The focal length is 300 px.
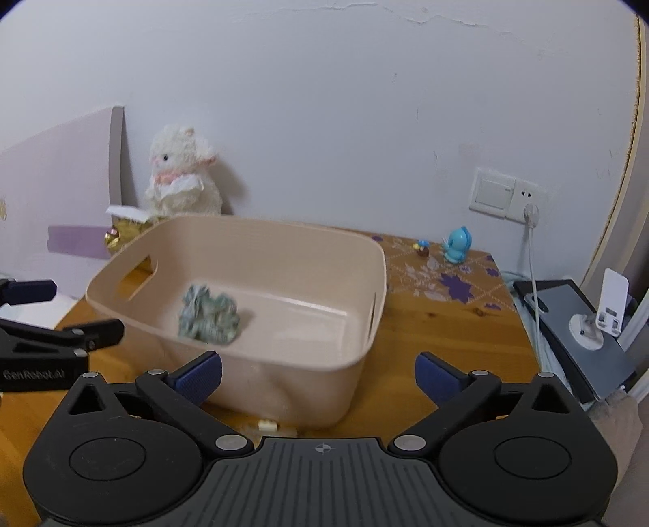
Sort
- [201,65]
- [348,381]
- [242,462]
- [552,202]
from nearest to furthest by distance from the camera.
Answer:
[242,462]
[348,381]
[201,65]
[552,202]

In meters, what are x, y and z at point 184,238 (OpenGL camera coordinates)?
(-0.190, 0.065, -0.390)

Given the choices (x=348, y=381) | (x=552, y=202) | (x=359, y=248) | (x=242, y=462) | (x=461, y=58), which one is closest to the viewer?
(x=242, y=462)

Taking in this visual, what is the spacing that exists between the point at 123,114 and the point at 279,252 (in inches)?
22.34

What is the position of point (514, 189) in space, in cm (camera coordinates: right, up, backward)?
(38.2, 19.0, -49.3)

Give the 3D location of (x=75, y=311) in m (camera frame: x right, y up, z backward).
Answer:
(-0.404, -0.043, -0.377)

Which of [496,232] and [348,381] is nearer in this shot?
[348,381]

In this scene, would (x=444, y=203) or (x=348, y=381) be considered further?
(x=444, y=203)

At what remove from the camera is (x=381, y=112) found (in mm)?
471

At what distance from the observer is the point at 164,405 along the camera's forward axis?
0.068 meters

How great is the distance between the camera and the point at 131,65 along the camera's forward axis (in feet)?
1.460

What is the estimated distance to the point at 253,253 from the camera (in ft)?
1.282

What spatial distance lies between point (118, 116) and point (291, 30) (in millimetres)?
435

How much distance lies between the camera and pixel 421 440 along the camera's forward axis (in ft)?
0.192

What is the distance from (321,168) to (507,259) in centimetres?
44.8

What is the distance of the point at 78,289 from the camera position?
71.7 cm

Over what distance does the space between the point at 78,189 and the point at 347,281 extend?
716 millimetres

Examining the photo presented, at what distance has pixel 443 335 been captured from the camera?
385mm

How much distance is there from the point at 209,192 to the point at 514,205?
23.89 inches

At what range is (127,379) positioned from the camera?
0.298 meters

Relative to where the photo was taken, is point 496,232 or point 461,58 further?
point 496,232

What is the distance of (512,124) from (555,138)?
0.342ft

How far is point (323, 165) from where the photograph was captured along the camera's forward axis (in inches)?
21.68
